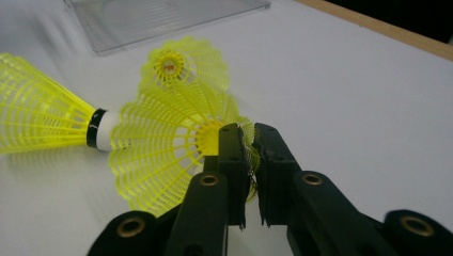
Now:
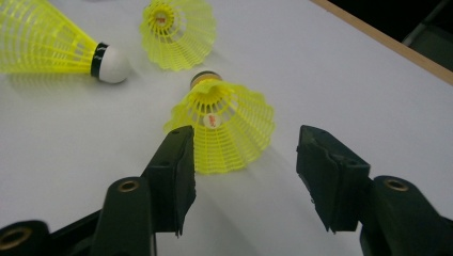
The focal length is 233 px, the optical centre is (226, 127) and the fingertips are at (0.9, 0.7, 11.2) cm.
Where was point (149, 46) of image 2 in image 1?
[156, 99]
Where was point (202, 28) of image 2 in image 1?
[213, 73]
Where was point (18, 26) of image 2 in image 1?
[2, 109]
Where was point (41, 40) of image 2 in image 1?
[28, 120]
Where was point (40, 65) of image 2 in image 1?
[32, 145]
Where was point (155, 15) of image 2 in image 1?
[162, 64]
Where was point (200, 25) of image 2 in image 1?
[210, 70]
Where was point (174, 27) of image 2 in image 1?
[184, 73]
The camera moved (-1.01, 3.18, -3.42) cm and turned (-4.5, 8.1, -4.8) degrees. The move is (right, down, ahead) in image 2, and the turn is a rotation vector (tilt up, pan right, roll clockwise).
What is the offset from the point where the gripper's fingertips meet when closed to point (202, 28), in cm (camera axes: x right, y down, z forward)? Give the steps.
Match in image 1: (213, 73)
Lens distortion: small
Without the rotation = (213, 73) rotated by (4.5, -8.1, 4.8) degrees = (184, 50)
Parallax in y = 50 - 28 = 22 px
Pixels from centre = 50 - 127 = -77 px
Depth = (focal length × move down - pixels from centre × move ahead) / parallax = (233 × 3.18 - (-77) × (-3.42)) / 22 = (740.94 - 263.34) / 22 = 477.6 / 22 = 21.7 cm
Right of the camera = (x - centre x) × depth / focal length = (202 - 226) × 21.7 / 233 = -2.2 cm
Down from the camera = (y - centre y) × depth / focal length = (28 - 127) × 21.7 / 233 = -9.2 cm
Offset = (right, down, depth) - fingertips = (-2.2, -9.2, 21.7) - (0.9, 0.7, 11.2) = (-3.1, -9.9, 10.5) cm
Would closing now pinch that exact spot? no
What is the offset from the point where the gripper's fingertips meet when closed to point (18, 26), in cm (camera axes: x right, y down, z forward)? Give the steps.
Match in image 1: (2, 109)
Lens distortion: small
Without the rotation = (2, 109) rotated by (4.5, -8.1, 4.8) degrees = (-72, 62)
Parallax in x = -72 - 18 = -90 px
Pixels from centre = -72 - 226 = -298 px
Depth = (focal length × move right - pixels from centre × move ahead) / parallax = (233 × (-1.01) - (-298) × (-3.42)) / (-90) = (-235.33 - 1019.16) / (-90) = -1254.49 / (-90) = 13.9 cm
Right of the camera = (x - centre x) × depth / focal length = (18 - 226) × 13.9 / 233 = -12.4 cm
Down from the camera = (y - centre y) × depth / focal length = (26 - 127) × 13.9 / 233 = -6.0 cm
Offset = (right, down, depth) - fingertips = (-12.4, -6.0, 13.9) - (0.9, 0.7, 11.2) = (-13.3, -6.7, 2.7) cm
Would closing now pinch that exact spot? no
